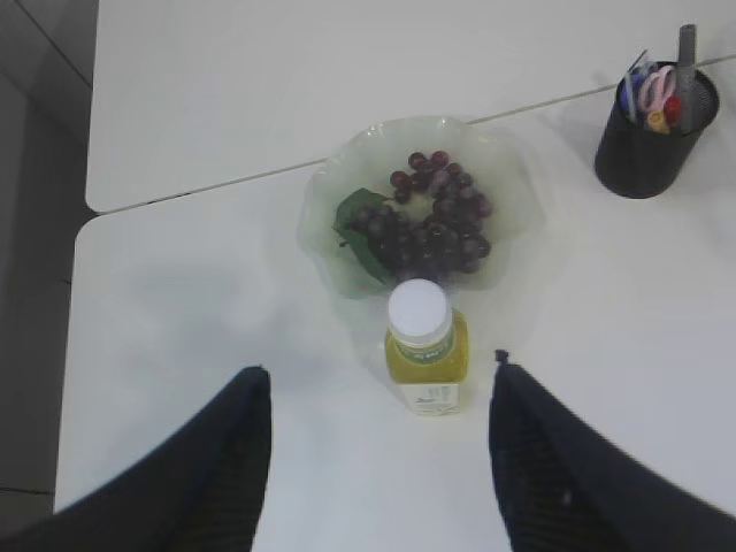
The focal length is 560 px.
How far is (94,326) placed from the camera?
0.62 m

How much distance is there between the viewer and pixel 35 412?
1.03 meters

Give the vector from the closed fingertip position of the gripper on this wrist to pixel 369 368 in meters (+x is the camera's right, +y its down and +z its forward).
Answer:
(-0.002, 0.074, 0.424)

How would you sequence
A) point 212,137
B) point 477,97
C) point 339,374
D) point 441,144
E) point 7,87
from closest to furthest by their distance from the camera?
1. point 339,374
2. point 441,144
3. point 477,97
4. point 212,137
5. point 7,87

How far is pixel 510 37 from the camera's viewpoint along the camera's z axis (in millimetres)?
696

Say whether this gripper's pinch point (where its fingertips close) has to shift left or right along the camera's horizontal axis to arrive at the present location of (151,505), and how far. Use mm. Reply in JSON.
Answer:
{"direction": "left", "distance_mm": 29}

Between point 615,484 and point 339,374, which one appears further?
point 339,374

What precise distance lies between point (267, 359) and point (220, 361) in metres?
0.05

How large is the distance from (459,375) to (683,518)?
33.8cm

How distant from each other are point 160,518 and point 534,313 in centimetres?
50.6

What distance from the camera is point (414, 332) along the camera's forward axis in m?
0.34

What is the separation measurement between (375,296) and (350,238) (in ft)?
0.22

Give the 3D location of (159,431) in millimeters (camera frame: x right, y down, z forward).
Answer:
(-204, 169, 554)

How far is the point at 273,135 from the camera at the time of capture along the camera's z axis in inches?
27.40

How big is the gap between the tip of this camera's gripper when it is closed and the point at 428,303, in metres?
0.23

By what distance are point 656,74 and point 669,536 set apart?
20.41 inches

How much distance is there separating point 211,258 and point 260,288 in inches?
2.91

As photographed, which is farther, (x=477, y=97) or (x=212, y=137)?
(x=212, y=137)

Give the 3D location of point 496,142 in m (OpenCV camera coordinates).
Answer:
(0.130, -0.119, 0.582)

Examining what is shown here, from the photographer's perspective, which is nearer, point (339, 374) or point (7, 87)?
point (339, 374)

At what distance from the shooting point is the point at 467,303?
1.823 feet

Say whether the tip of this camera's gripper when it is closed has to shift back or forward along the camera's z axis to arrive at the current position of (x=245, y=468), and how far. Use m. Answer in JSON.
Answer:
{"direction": "back", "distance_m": 0.021}

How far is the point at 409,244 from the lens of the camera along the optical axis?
1.720 feet

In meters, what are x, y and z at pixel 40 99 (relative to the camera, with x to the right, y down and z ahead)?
(-0.721, -0.349, 1.254)

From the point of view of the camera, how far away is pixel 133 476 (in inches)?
3.07

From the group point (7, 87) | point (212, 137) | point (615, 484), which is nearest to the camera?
point (615, 484)

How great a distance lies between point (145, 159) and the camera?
715 mm
